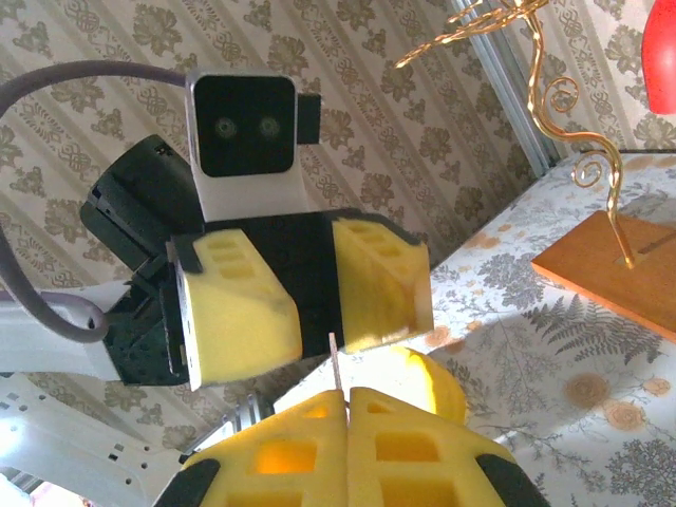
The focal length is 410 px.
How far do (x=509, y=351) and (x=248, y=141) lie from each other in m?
0.432

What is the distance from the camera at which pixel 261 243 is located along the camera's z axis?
183 mm

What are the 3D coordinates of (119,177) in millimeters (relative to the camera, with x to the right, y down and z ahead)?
(-127, -43, 235)

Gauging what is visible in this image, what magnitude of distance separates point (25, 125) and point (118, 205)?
1.604ft

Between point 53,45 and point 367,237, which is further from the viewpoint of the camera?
point 53,45

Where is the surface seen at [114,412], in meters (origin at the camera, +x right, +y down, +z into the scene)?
(-0.389, 0.274, 0.701)

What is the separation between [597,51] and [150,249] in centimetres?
68.2

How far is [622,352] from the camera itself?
0.405 meters

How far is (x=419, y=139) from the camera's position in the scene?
761 millimetres

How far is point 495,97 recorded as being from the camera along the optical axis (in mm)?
785

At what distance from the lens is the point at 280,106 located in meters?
0.170

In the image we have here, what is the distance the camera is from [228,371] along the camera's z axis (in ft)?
0.347

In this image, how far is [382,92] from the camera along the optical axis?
0.721 metres

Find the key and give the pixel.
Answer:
[334,365]

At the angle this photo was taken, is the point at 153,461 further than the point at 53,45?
No

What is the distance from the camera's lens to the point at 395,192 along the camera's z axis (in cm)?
76.9

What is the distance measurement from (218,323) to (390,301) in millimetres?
56

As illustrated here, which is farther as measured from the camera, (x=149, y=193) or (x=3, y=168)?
(x=3, y=168)
